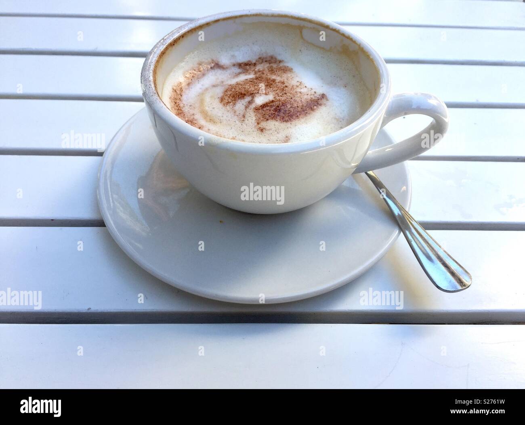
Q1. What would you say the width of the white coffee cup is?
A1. Somewhere near 8.4 centimeters.

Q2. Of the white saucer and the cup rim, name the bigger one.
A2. bigger is the white saucer

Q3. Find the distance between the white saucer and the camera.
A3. It's about 32.1 centimeters away.

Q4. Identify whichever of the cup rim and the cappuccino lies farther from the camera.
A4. The cappuccino is farther.

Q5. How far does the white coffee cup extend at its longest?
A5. It comes to about 12.4 centimeters.

